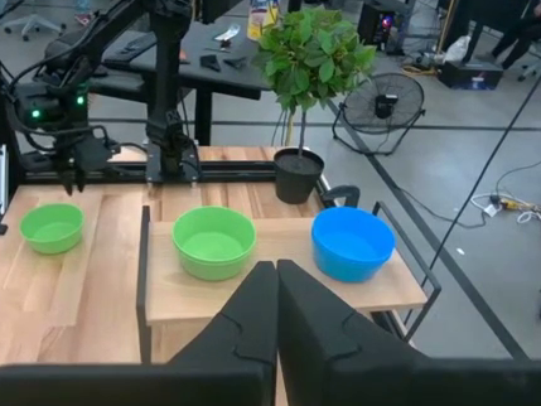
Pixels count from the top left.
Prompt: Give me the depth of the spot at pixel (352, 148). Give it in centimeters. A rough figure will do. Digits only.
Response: 301

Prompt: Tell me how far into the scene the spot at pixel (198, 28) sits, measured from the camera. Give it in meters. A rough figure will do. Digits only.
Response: 1.57

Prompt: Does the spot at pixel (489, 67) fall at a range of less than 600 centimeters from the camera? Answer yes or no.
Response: Yes.

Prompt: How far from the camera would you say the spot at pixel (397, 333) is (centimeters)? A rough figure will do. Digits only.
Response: 64

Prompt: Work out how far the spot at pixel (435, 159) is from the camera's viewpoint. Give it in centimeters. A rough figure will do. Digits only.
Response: 303

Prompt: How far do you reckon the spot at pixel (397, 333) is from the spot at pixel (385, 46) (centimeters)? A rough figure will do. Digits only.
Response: 514

